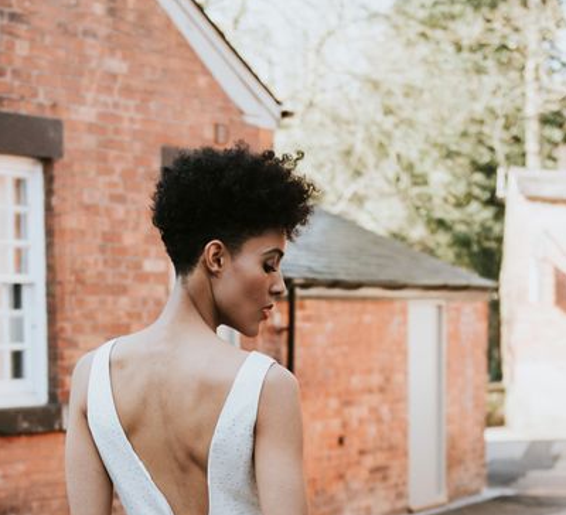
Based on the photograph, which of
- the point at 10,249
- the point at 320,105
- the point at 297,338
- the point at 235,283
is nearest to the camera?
the point at 235,283

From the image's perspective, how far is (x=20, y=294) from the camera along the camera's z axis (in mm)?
10118

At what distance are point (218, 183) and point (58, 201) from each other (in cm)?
747

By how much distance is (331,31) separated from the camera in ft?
90.5

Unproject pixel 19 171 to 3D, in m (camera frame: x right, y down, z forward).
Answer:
(-1.96, -0.64, 10.06)

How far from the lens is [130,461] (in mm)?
2809

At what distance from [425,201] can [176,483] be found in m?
30.5

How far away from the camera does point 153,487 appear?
2790 mm

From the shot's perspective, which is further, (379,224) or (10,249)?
(379,224)

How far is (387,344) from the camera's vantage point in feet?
48.9

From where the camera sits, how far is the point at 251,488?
2.75 meters

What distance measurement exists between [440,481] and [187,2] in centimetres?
738

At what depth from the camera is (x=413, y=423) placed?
15.6 metres

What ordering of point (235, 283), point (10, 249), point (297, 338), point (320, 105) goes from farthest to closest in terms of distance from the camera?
point (320, 105), point (297, 338), point (10, 249), point (235, 283)

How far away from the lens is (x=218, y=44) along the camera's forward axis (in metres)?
11.7

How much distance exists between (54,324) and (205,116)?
8.35 feet

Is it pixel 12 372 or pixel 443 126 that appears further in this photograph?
pixel 443 126

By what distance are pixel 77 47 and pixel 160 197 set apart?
7.74 metres

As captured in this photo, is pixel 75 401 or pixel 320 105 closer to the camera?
pixel 75 401

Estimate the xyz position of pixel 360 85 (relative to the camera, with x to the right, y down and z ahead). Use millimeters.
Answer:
(1737, -3893, 31455)

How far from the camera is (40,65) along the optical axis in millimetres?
10128

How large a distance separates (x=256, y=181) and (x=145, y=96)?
834 cm

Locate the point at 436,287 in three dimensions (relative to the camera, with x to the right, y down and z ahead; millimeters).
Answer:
(1764, 355, 15862)
